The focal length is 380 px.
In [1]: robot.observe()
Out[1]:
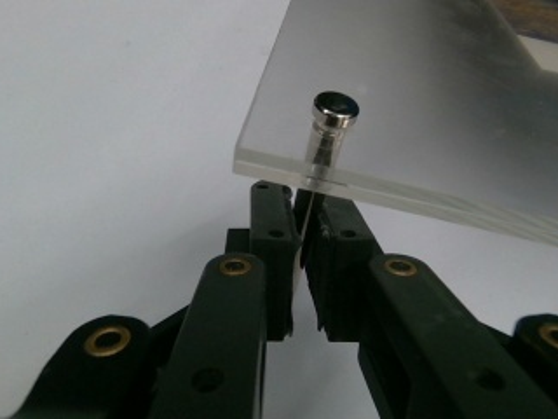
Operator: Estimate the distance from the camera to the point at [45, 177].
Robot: ~13.1 centimetres.
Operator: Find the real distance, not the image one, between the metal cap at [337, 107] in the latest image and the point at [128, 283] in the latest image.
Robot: ~8.1 centimetres.
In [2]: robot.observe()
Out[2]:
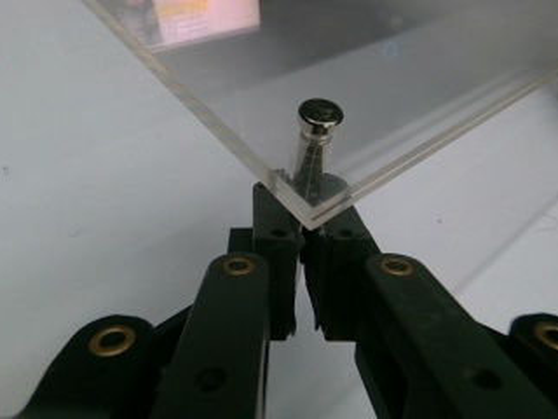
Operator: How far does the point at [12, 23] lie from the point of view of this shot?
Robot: ~16.1 centimetres.
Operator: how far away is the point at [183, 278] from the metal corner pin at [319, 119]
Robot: ~6.8 centimetres.
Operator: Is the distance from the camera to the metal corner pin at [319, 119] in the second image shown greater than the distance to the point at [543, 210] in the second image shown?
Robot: No.
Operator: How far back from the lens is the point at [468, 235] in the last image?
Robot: ~15.7 centimetres.
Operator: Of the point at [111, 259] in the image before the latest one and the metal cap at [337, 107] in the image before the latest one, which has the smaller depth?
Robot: The metal cap at [337, 107] in the image before the latest one.
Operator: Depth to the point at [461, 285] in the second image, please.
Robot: ~14.4 centimetres.
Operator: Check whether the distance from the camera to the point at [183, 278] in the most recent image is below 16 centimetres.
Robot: Yes.
